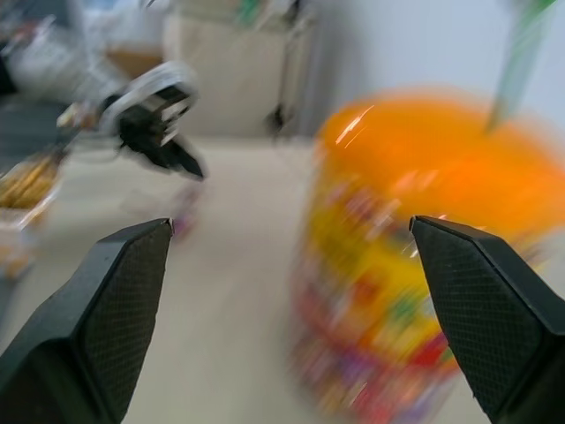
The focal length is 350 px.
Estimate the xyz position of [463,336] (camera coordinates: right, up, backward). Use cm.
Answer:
(4.1, -2.8, -7.6)

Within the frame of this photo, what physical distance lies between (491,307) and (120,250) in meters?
0.076

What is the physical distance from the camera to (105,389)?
63 mm

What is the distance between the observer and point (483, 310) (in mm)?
70

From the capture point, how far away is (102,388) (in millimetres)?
62

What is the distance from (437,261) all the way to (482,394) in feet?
0.104

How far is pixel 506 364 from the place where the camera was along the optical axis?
64 mm

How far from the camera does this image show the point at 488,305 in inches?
2.68

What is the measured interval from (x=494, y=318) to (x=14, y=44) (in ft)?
1.593

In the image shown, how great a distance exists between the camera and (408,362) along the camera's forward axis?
0.195 m

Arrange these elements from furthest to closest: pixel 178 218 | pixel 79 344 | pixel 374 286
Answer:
pixel 178 218 > pixel 374 286 > pixel 79 344

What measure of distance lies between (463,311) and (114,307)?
0.073 meters

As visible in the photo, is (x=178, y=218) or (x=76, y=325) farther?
(x=178, y=218)

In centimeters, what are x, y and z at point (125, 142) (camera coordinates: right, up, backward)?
(-16.6, 7.6, -38.0)

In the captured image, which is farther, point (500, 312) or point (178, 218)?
point (178, 218)

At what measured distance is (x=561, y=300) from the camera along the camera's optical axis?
6.1 centimetres

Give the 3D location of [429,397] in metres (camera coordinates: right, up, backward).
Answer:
(0.093, -0.114, -0.210)

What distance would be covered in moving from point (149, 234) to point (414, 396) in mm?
199

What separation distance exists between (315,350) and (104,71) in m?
0.383

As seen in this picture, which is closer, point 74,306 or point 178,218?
point 74,306

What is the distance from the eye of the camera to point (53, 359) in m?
0.055

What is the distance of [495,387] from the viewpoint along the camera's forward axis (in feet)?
0.217

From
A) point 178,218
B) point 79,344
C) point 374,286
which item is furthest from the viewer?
point 178,218
